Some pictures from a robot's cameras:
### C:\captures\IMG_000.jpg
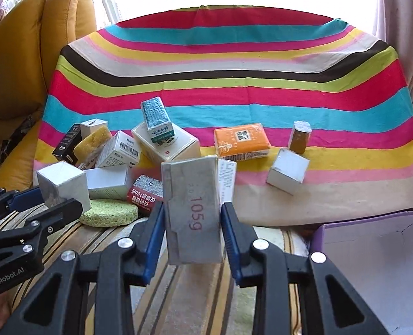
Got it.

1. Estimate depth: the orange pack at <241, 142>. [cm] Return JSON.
{"value_cm": 26.7}
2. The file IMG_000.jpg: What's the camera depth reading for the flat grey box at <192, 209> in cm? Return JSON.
{"value_cm": 11.2}
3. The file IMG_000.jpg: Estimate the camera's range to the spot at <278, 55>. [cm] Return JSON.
{"value_cm": 48.5}
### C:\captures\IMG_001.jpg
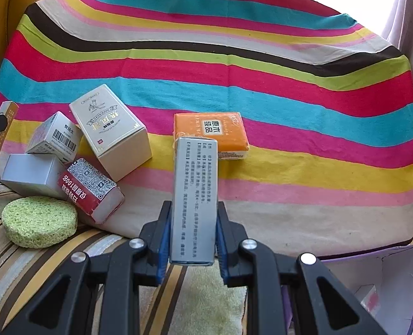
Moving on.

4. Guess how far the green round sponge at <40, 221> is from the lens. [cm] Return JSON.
{"value_cm": 11.0}
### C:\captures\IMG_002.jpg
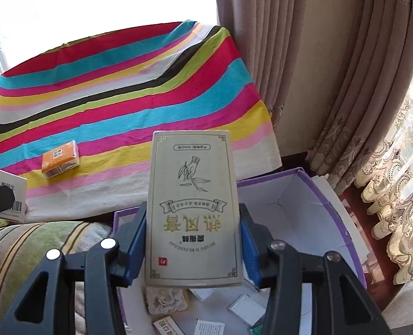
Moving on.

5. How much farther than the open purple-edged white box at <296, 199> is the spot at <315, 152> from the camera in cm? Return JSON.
{"value_cm": 66.0}
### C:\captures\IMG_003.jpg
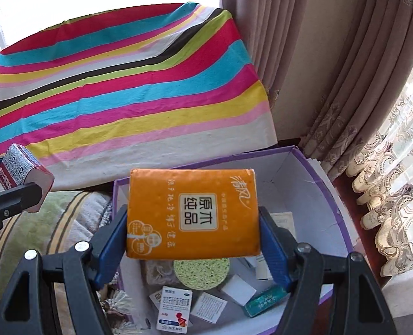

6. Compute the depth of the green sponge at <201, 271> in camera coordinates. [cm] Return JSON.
{"value_cm": 24.6}
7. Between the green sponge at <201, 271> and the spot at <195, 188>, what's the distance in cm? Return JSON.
{"value_cm": 19.6}
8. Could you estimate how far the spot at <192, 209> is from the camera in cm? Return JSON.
{"value_cm": 9.9}
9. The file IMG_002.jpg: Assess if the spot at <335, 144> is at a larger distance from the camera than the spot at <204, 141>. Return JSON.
{"value": true}
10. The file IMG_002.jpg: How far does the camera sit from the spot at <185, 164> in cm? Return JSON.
{"value_cm": 11.4}
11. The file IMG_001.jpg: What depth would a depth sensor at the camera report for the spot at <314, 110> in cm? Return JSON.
{"value_cm": 27.2}
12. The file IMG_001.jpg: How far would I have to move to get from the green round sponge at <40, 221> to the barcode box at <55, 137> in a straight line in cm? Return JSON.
{"value_cm": 8.3}
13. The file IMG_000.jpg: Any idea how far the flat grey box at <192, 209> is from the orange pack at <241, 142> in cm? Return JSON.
{"value_cm": 17.5}
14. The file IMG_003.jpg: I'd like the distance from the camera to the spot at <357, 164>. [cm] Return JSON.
{"value_cm": 83.7}
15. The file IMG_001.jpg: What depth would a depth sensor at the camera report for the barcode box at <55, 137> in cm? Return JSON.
{"value_cm": 14.5}
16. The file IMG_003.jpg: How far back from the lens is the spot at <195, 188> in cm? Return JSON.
{"value_cm": 10.4}
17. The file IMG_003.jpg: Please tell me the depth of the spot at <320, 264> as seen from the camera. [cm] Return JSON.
{"value_cm": 6.3}
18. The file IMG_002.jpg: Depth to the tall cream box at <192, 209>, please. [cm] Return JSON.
{"value_cm": 10.3}
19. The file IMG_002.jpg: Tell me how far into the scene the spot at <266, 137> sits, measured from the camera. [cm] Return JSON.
{"value_cm": 33.2}
